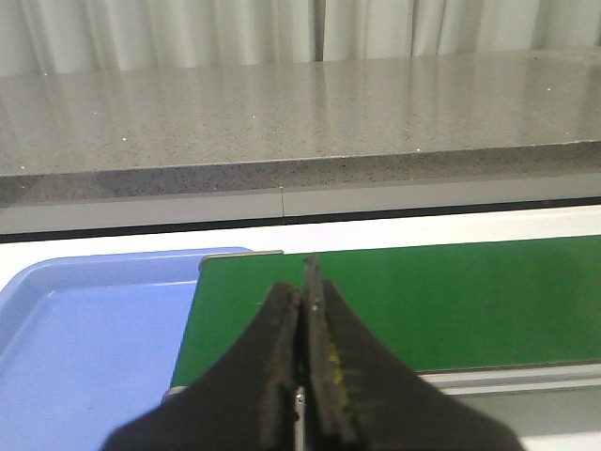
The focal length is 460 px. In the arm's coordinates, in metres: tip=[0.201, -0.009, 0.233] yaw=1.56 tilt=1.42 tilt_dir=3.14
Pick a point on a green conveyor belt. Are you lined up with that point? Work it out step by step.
Green conveyor belt: at (505, 303)
Spot straight below the gripper: below the image
Error right in the image ~ 0.159 m
Error up in the image ~ 0.195 m
Image right, in the arm's axes = (cos(yaw), sin(yaw)) = (cos(1.56), sin(1.56)) = (0.011, 1.000)
Image up, in the arm's axes = (-sin(yaw), cos(yaw)) = (-1.000, 0.011)
Move = error right * image right + error up * image up = 0.159 * (0.011, 1.000) + 0.195 * (-1.000, 0.011) = (-0.193, 0.161) m
New position = tip + move = (0.201, -0.009) + (-0.193, 0.161) = (0.008, 0.152) m
Length of the move = sqrt((-0.193)**2 + 0.161**2) = 0.251 m
Lined up (within 0.02 m)? 0.251 >= 0.02, so no
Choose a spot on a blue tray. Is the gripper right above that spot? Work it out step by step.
Blue tray: at (92, 326)
Spot straight below the gripper: below the image
Error right in the image ~ -0.204 m
Error up in the image ~ 0.255 m
Image right, in the arm's axes = (cos(yaw), sin(yaw)) = (cos(1.56), sin(1.56)) = (0.011, 1.000)
Image up, in the arm's axes = (-sin(yaw), cos(yaw)) = (-1.000, 0.011)
Move = error right * image right + error up * image up = -0.204 * (0.011, 1.000) + 0.255 * (-1.000, 0.011) = (-0.257, -0.201) m
New position = tip + move = (0.201, -0.009) + (-0.257, -0.201) = (-0.056, -0.210) m
Length of the move = sqrt((-0.257)**2 + (-0.201)**2) = 0.326 m
Lined up (within 0.02 m)? 0.326 >= 0.02, so no
